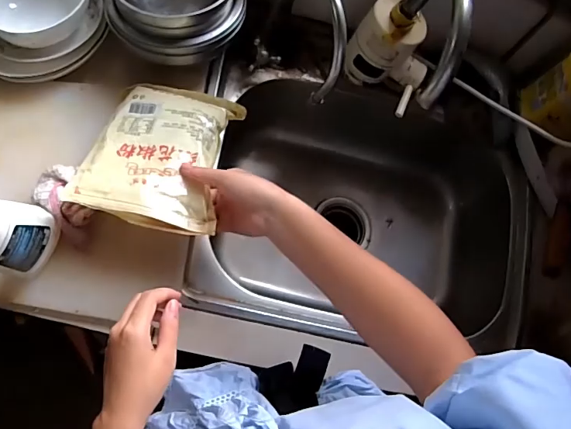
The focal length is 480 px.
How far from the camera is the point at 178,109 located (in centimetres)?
53.2

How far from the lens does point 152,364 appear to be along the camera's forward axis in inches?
14.09

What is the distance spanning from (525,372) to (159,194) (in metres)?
0.37

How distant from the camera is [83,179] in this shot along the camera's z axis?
18.43 inches

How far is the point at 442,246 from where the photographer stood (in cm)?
84.3

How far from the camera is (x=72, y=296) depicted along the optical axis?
0.51 meters

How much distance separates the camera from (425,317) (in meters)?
0.38

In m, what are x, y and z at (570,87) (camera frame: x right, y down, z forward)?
(0.416, -0.185, 0.572)

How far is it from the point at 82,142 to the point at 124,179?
0.13m

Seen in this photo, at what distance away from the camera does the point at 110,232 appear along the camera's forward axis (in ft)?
1.78

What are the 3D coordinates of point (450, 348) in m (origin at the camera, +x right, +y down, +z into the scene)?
(0.139, 0.101, 0.363)

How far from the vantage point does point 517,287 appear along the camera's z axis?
0.67 meters

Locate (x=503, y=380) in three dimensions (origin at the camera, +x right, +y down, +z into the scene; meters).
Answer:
(0.132, 0.088, 0.245)

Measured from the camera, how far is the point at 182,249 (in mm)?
555
